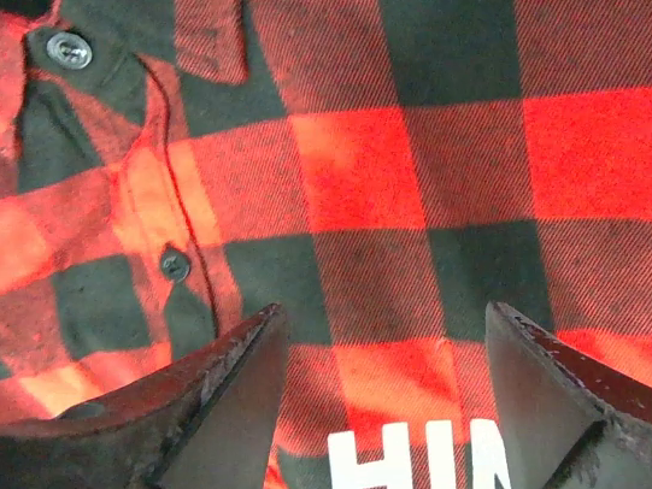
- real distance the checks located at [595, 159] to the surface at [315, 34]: 9 centimetres
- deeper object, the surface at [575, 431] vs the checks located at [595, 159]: The checks located at [595, 159]
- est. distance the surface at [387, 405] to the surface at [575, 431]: 10 centimetres
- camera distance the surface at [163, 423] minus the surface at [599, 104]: -7 centimetres
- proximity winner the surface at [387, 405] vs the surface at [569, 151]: The surface at [569, 151]
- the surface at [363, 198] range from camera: 16 centimetres
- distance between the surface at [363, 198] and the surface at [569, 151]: 6 centimetres
